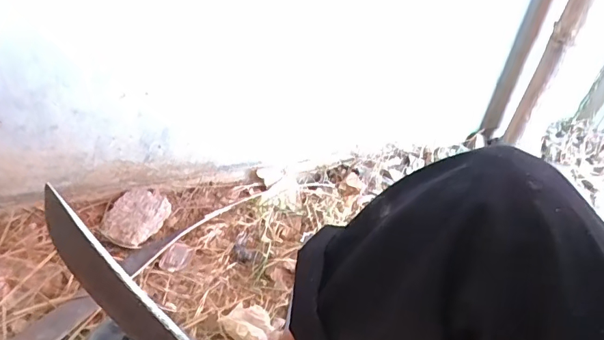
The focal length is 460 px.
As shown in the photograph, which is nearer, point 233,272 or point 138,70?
point 138,70

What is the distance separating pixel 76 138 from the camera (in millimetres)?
734

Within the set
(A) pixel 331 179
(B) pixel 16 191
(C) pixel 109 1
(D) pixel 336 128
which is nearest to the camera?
(C) pixel 109 1

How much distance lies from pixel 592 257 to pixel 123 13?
1.973 feet

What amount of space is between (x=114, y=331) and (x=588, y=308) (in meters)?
0.551

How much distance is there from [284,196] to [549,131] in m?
0.633

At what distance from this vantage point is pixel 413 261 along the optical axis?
1.220ft

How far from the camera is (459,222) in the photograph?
0.348 metres

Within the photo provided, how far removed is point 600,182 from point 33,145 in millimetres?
1092

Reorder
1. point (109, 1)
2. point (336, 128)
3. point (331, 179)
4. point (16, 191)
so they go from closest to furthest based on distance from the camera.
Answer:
point (109, 1) → point (16, 191) → point (331, 179) → point (336, 128)

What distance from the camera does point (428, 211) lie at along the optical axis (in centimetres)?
35.0

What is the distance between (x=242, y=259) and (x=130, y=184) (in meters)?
0.252

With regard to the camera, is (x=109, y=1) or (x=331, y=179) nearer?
(x=109, y=1)

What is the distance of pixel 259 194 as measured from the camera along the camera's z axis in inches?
34.32

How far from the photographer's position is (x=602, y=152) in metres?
1.035

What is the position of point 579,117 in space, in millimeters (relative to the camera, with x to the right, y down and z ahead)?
(630, -120, 1040)

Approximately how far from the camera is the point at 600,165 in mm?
1011

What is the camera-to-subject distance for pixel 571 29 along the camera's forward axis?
0.778 meters

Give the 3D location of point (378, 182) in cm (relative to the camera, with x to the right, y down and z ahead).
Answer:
(14.9, 2.5, 88.6)

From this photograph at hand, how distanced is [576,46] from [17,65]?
2.996 feet

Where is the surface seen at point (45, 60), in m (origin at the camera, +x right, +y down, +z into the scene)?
(-0.358, -0.153, 0.638)

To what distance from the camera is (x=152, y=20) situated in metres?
0.615

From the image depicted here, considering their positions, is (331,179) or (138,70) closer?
(138,70)
